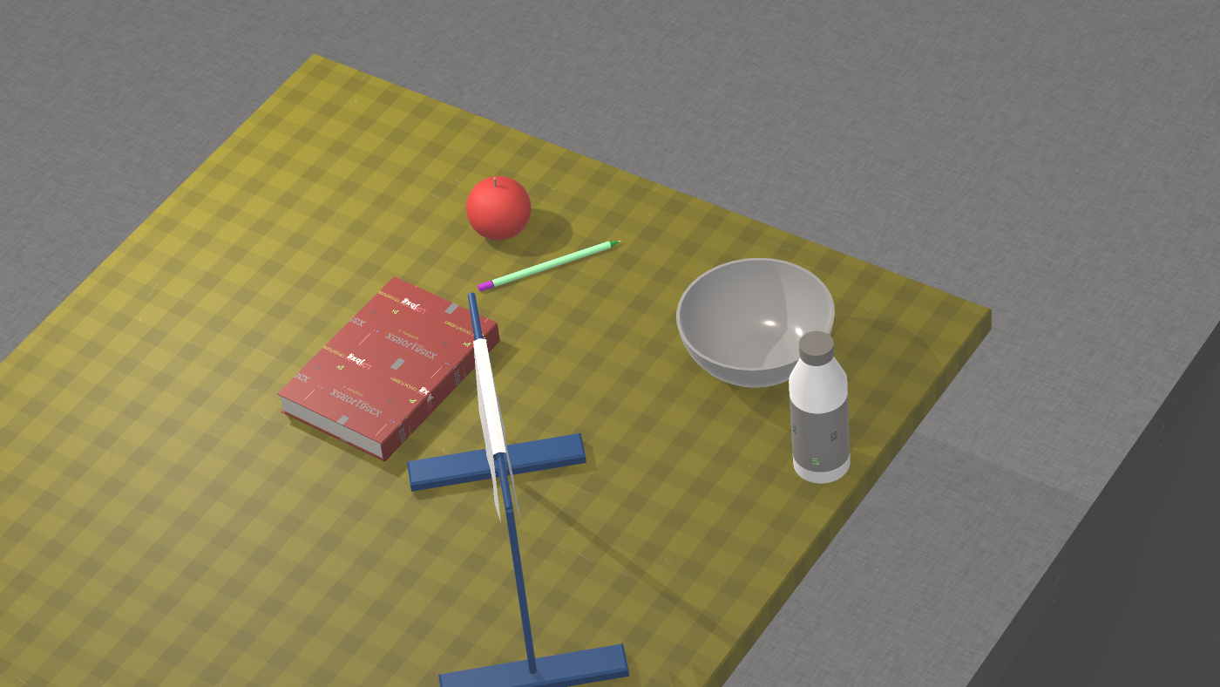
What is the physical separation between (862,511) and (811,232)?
47.4 centimetres

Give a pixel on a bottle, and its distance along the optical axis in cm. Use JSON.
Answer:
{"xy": [819, 411], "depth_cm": 288.5}

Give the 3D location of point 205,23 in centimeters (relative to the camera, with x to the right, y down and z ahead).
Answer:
(-55.7, -44.0, 455.1)

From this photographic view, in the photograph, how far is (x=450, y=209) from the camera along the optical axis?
3.240m

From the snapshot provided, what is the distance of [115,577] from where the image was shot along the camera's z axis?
2.938 meters

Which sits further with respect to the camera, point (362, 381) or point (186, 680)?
point (362, 381)

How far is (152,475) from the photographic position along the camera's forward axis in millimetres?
3021

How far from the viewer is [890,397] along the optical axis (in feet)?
9.906

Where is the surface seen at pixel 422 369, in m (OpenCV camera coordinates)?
(-0.174, 0.024, 3.055)

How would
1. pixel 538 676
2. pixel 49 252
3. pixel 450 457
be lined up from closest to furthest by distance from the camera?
pixel 538 676, pixel 450 457, pixel 49 252

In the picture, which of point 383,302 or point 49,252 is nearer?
point 383,302

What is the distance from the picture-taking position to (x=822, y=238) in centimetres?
416.1

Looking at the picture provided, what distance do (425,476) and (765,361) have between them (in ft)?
1.103

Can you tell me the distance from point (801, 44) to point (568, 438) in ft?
5.043

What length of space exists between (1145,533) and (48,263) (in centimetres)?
187.5

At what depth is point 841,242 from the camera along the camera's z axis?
13.626ft

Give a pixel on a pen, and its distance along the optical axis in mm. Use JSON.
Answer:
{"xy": [546, 265], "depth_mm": 3166}

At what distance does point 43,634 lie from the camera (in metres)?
2.898

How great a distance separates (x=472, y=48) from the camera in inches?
176.04
